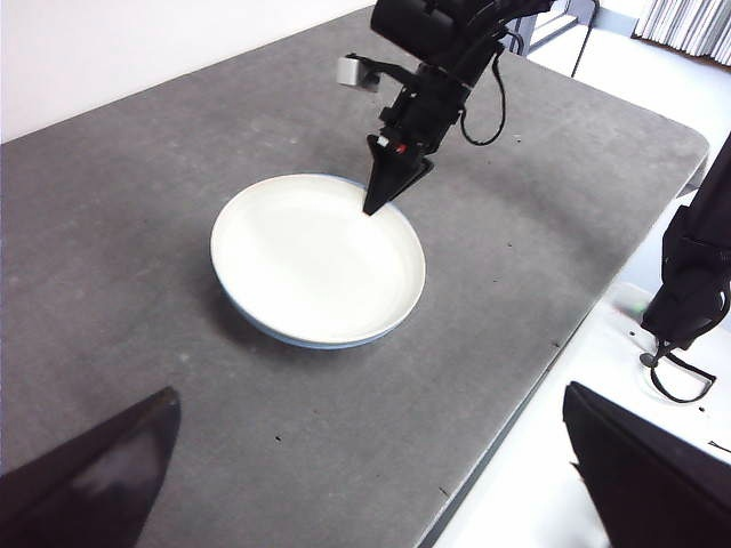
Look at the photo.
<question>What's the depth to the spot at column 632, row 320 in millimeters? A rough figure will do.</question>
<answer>614 mm</answer>
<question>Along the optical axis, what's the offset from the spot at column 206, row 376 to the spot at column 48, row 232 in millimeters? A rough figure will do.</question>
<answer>120 mm</answer>
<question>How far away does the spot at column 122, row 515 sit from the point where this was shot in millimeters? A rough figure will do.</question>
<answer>99 mm</answer>
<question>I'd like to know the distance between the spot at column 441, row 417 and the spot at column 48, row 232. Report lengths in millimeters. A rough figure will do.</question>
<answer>522 mm</answer>
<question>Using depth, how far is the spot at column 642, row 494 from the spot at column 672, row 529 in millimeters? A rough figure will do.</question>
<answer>8 mm</answer>
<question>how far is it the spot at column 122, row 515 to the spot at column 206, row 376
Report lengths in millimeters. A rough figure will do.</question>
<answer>443 mm</answer>
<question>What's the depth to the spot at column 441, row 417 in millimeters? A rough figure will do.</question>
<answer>513 mm</answer>
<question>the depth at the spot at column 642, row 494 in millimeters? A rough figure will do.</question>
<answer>91 mm</answer>
